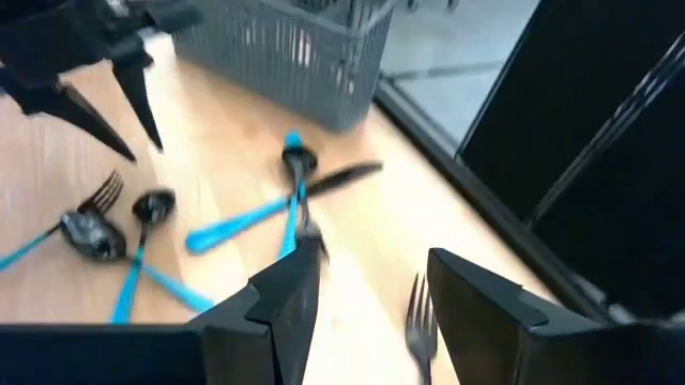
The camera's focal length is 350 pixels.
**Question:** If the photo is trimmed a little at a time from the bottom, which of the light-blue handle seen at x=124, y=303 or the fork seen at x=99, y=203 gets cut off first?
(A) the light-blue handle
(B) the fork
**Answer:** (A) the light-blue handle

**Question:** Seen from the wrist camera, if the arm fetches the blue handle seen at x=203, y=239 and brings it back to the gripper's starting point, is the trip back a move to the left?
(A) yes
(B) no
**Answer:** (B) no

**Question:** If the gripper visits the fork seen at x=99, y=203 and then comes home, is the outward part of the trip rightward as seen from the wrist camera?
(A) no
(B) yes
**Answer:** (A) no

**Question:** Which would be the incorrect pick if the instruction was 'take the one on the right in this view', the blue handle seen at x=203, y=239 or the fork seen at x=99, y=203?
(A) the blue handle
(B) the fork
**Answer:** (B) the fork

